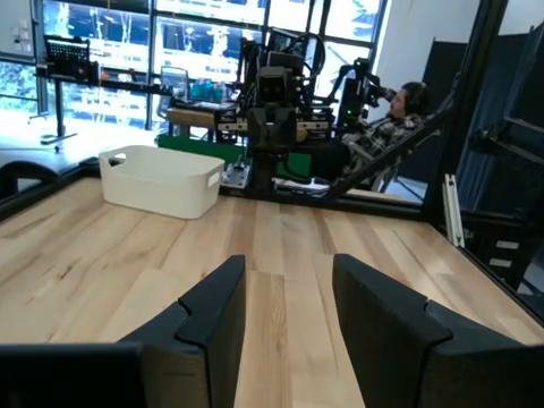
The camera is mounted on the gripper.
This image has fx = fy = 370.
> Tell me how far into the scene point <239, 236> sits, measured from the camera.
58.3cm
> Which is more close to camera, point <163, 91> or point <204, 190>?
Point <204, 190>
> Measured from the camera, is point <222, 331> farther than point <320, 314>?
Nope
